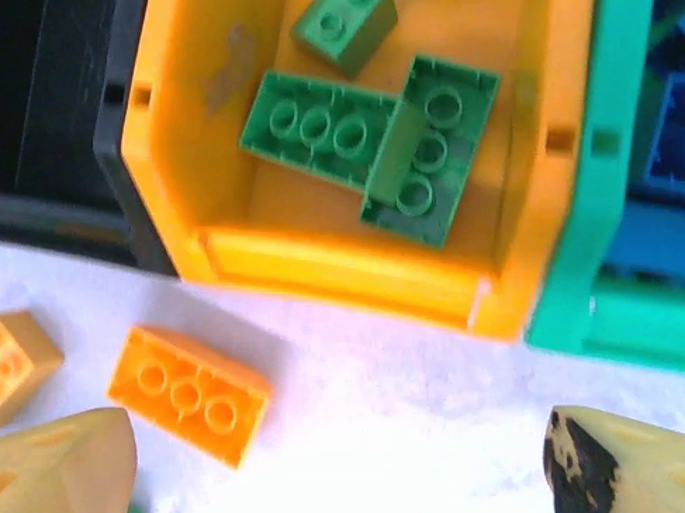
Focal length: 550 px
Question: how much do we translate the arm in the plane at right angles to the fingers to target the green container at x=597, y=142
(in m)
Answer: 0.061 metres to the right, then 0.033 metres up

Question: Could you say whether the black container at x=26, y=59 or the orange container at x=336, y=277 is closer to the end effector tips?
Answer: the orange container

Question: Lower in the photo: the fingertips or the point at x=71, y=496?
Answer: the point at x=71, y=496

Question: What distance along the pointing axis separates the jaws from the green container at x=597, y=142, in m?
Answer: about 0.057 metres

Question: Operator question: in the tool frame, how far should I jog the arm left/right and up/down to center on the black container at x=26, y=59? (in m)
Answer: 0.144 metres to the left, then 0.030 metres up

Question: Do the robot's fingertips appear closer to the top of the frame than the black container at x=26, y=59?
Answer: no

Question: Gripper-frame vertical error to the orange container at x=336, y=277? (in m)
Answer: 0.023 metres down

